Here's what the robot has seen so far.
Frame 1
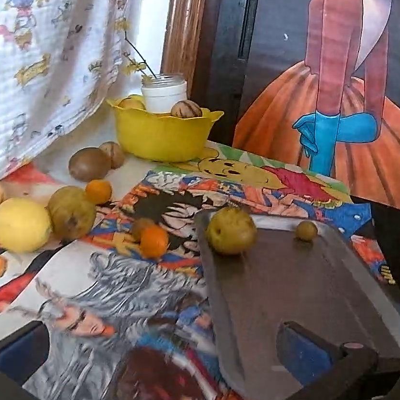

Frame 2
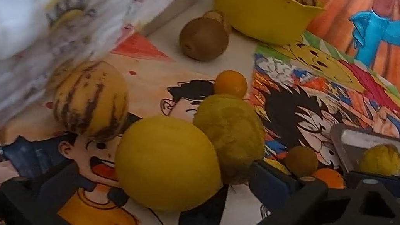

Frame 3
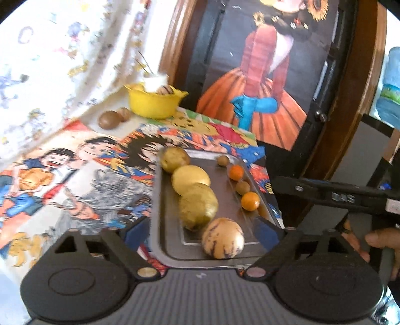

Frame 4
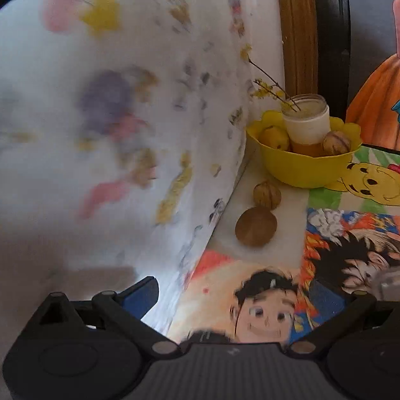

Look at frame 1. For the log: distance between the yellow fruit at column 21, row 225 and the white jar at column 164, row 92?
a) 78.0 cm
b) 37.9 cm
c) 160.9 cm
b)
